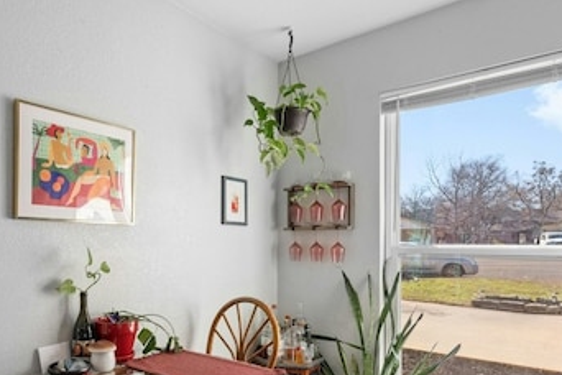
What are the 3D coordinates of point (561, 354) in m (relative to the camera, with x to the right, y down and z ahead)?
(1.34, 0.85, 2.32)

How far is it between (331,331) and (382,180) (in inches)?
39.8

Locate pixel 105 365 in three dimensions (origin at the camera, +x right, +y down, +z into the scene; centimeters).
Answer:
(-69, 70, 144)

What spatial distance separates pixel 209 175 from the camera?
2.47 metres

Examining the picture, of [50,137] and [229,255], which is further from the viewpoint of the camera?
[229,255]

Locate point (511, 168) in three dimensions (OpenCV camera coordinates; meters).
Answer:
(1.16, -0.07, 2.55)

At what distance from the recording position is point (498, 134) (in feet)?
8.54

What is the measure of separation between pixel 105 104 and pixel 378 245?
70.2 inches

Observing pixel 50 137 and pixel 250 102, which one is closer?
pixel 50 137

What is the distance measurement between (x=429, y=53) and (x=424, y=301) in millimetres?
1422

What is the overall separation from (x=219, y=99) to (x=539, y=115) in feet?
5.48

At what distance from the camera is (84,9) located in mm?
1834

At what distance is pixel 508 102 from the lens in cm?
260

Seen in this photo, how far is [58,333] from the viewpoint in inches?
60.3

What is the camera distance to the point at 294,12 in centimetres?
256

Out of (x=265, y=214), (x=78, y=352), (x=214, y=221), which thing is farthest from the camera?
(x=265, y=214)

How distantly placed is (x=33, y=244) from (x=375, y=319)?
201 centimetres

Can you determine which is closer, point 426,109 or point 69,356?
point 69,356

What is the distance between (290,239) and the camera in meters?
3.02

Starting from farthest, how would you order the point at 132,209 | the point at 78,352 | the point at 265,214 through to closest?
the point at 265,214
the point at 132,209
the point at 78,352

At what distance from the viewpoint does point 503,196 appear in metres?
2.54

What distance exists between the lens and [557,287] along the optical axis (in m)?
2.36

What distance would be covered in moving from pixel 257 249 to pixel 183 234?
71 cm
